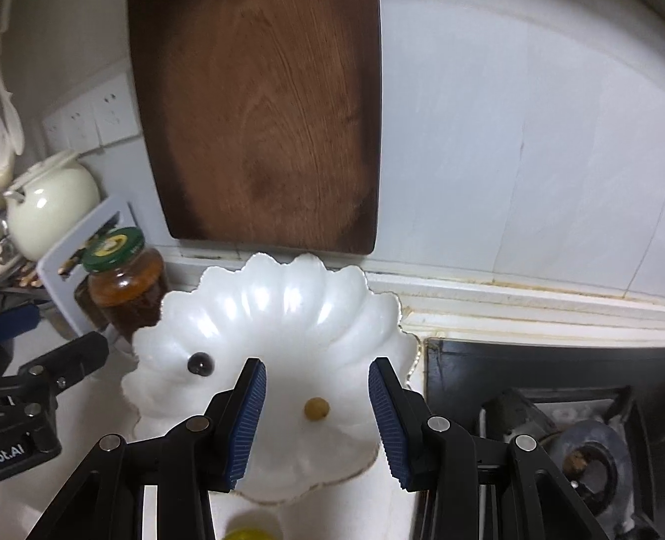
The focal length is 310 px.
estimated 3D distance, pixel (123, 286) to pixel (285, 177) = 20.9 centimeters
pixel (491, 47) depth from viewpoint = 19.7 centimeters
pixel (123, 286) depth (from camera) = 27.3 centimeters
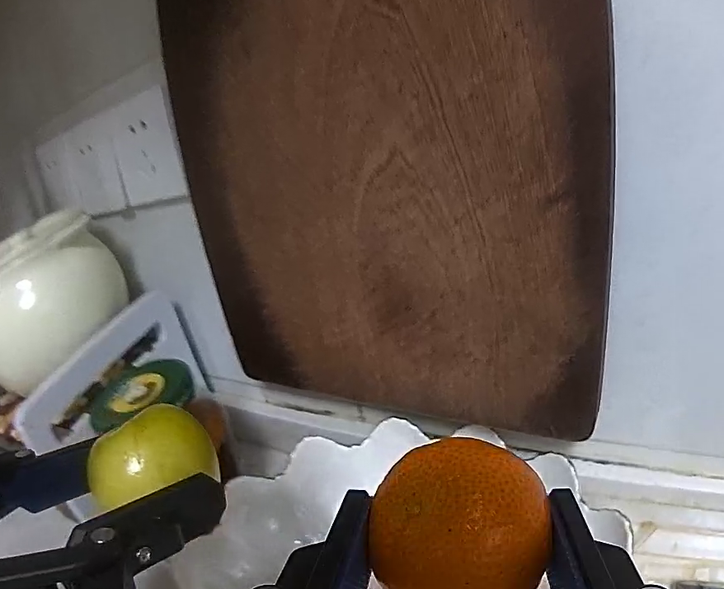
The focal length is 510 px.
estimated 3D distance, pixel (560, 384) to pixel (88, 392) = 33.4 centimeters
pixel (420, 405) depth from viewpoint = 31.5 centimeters
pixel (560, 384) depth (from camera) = 25.5 centimeters
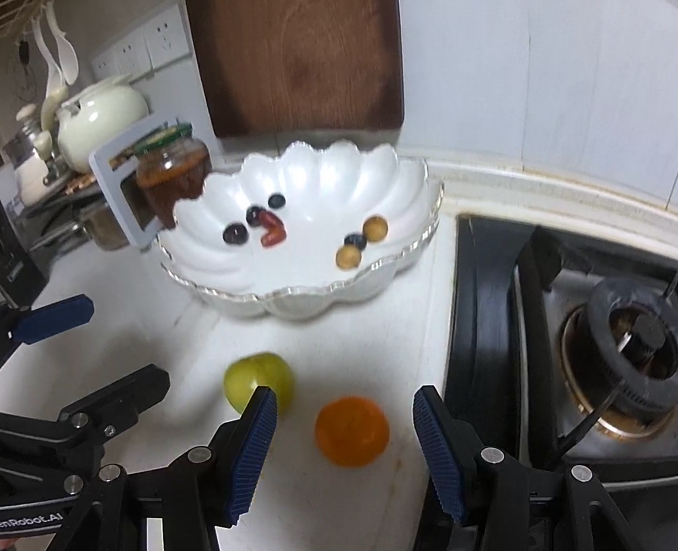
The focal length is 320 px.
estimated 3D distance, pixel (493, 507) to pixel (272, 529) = 16.2 centimeters
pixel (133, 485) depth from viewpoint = 5.9 centimeters
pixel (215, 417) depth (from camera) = 21.3 centimeters
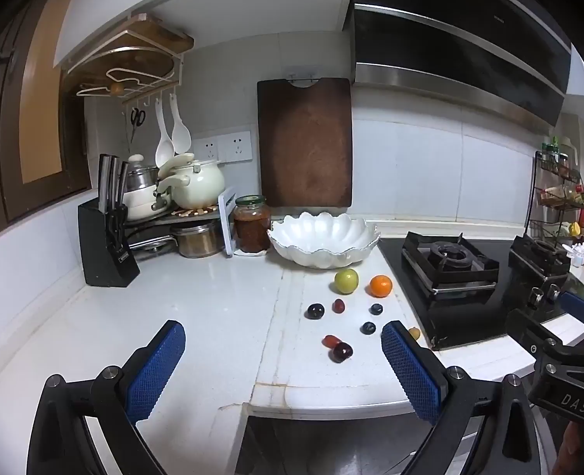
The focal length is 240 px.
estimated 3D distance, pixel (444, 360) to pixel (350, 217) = 53.6 centimeters
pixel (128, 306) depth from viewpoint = 41.6 centimeters
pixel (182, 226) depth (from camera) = 59.3 centimeters
